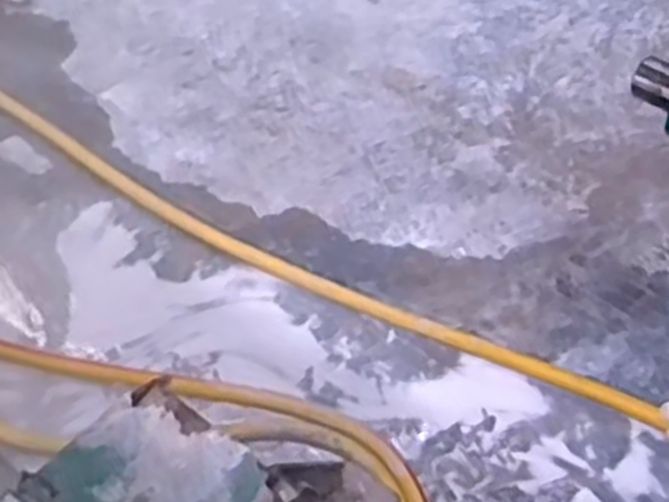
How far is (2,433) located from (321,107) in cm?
79.1

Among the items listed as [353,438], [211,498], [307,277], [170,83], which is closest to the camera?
[211,498]

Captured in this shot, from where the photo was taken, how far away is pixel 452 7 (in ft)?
5.972

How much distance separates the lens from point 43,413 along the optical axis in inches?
61.46

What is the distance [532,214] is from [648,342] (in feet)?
1.033

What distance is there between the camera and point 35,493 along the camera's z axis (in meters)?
1.102

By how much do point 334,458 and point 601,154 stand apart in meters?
0.725

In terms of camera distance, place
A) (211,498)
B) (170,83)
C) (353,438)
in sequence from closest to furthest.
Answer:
(211,498)
(353,438)
(170,83)

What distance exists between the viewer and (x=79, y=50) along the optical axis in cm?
195.9

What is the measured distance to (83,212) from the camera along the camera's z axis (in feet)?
5.794

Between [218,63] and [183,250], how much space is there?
0.434 m

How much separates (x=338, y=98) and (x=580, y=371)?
28.99 inches

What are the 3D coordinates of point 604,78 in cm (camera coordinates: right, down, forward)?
(52.5, -33.7, 164.4)

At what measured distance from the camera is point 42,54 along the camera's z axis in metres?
1.973

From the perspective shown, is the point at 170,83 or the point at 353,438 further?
the point at 170,83

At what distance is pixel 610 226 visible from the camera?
152.0cm

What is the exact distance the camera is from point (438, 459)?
1.399 meters

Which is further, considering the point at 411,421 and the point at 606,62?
the point at 606,62

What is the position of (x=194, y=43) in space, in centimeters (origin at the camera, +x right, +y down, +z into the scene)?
(-28.6, -44.0, 191.1)

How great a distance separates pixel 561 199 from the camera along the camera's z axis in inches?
61.56

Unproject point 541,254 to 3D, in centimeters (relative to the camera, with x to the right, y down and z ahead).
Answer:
(36.7, 0.6, 152.5)

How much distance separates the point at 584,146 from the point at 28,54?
1189 mm

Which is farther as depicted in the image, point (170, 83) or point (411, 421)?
point (170, 83)
